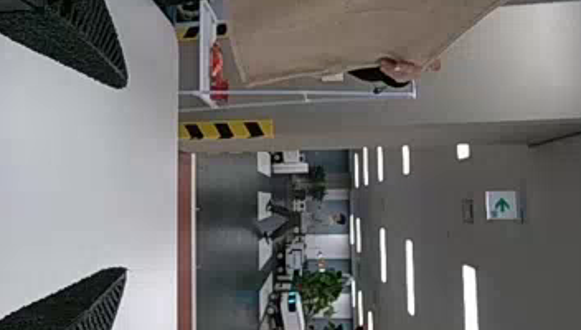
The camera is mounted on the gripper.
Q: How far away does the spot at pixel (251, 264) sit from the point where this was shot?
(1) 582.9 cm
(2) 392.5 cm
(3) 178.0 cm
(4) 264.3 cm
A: 1
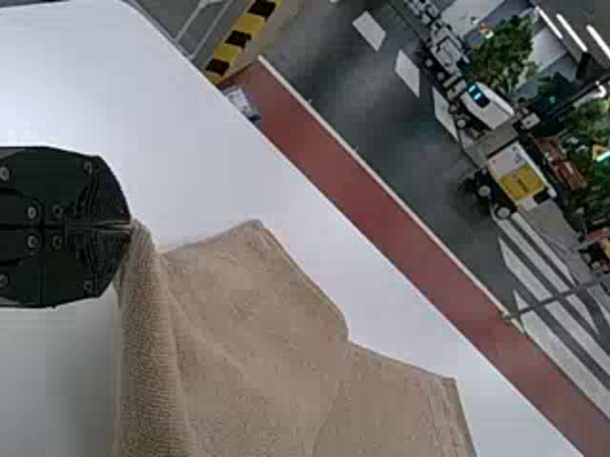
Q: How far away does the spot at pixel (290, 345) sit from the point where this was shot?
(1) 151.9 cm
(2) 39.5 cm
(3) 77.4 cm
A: 2
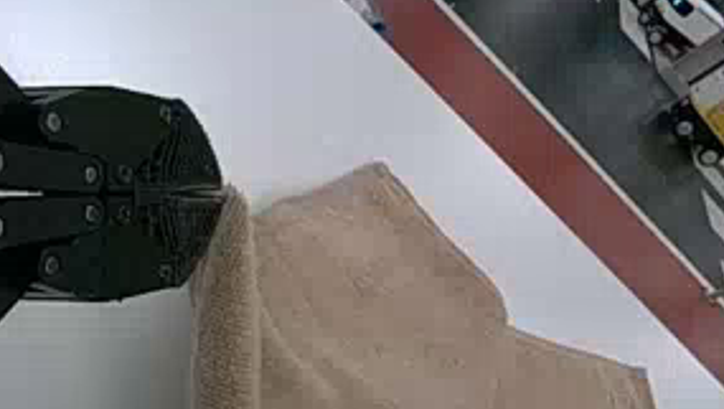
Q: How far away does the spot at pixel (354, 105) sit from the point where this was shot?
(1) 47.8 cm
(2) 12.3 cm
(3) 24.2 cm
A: 1
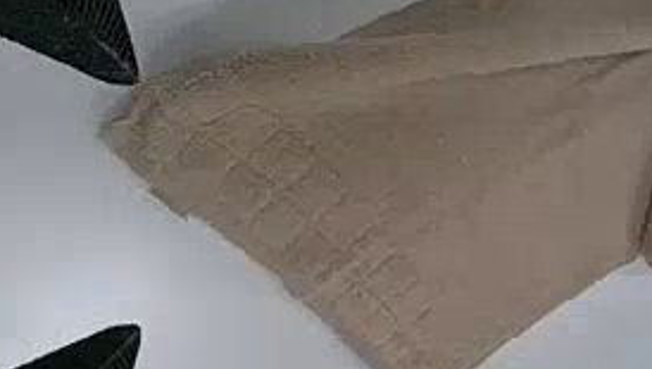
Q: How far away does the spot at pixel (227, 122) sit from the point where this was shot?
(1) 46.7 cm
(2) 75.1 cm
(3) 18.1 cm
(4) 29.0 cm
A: 4
